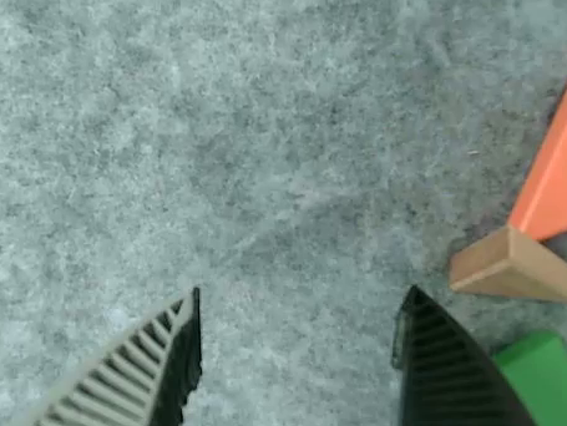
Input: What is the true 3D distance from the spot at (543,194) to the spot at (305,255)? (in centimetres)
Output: Approximately 5.7 centimetres.
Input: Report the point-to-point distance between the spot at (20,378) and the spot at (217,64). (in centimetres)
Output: Approximately 9.3 centimetres.
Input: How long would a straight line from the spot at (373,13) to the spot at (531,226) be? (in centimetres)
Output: Approximately 6.3 centimetres.
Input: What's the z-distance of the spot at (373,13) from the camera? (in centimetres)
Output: Approximately 13.9 centimetres.
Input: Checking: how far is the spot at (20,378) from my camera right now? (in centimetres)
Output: Approximately 14.1 centimetres.
